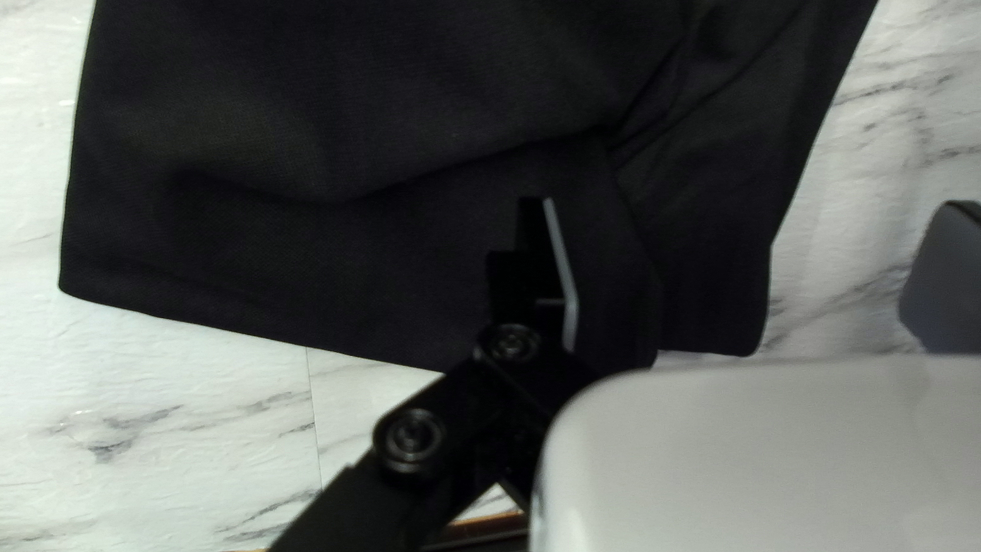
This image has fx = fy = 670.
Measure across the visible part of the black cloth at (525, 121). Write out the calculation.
True span ≈ 25.0 cm
Opposite edges: (75, 121), (820, 121)
Span in the image = 820 − 75 = 745 px
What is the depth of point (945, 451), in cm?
6.9
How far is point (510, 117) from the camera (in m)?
0.20
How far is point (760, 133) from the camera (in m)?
0.23
